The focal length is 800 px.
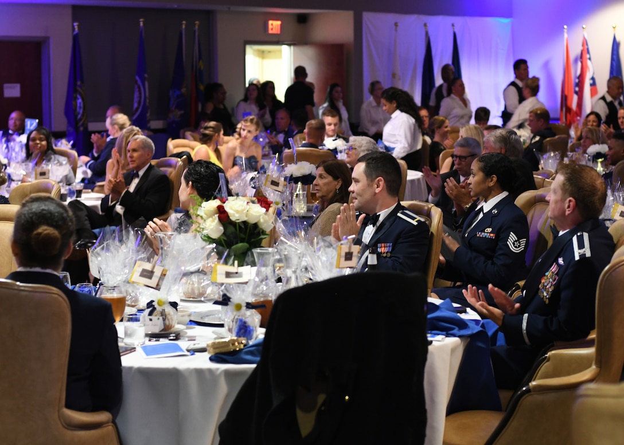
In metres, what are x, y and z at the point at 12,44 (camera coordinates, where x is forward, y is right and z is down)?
(12.14, -4.55, -2.71)

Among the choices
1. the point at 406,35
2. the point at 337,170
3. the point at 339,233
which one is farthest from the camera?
the point at 406,35

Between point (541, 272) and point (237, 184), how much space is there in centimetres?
248

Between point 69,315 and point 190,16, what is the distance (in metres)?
11.9

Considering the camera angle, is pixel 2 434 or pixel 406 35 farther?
pixel 406 35

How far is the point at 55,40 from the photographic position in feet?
39.6

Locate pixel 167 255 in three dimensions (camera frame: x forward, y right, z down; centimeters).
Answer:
(291, -53, 12)

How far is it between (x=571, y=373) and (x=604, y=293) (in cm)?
38

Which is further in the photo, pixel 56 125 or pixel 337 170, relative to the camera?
pixel 56 125

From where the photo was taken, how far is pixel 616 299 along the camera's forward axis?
2.40 meters

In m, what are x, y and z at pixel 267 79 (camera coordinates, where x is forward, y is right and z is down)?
(14.45, -0.81, -2.60)

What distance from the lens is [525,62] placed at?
13.7m

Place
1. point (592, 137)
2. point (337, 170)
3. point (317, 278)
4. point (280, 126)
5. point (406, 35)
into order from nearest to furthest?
point (317, 278) → point (337, 170) → point (592, 137) → point (280, 126) → point (406, 35)

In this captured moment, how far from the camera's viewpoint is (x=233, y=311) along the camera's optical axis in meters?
2.63

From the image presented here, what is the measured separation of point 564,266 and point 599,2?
12481mm

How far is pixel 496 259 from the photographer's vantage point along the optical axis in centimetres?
401

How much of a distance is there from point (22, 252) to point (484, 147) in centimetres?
435

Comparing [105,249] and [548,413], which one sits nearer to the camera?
[548,413]

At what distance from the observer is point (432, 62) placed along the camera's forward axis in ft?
47.5

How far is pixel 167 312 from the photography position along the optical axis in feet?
9.04

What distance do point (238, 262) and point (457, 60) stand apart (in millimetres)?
12349

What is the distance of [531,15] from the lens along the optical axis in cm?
1552

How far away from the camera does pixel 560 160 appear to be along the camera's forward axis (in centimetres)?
785
